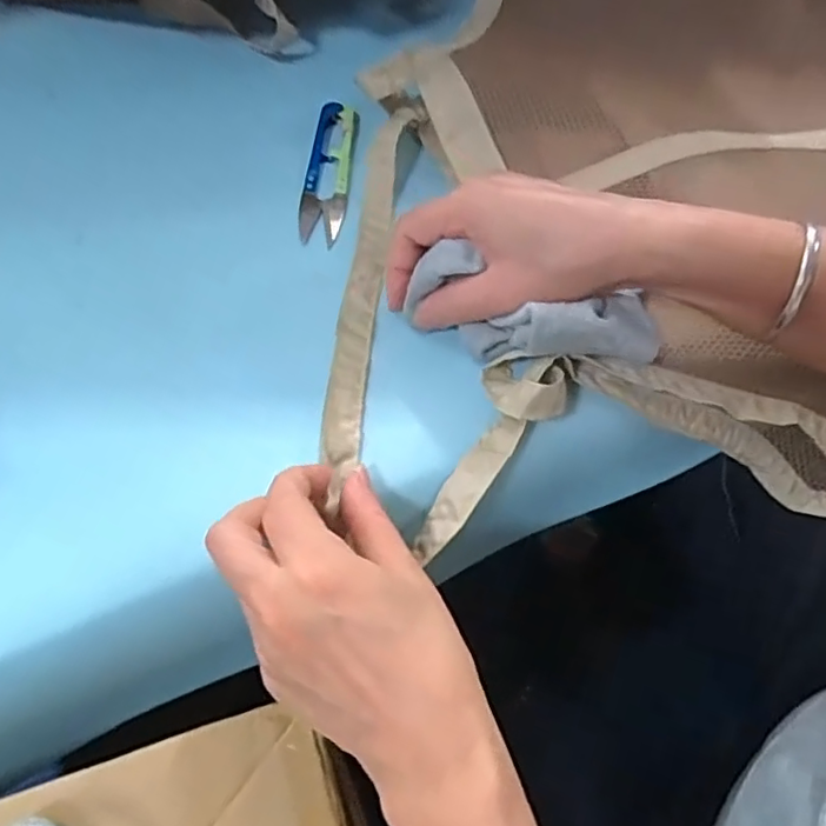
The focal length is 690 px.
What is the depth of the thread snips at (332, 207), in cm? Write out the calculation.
Endpoints: (335, 102), (305, 244)
Actual size: about 9.3 cm
Size in the image = sqrt((335 - 305)^2 + (244 - 102)^2) = 145 px
Depth = focal length * actual size / size in the image = 690 * 9.3 / 145 = 44.3 cm
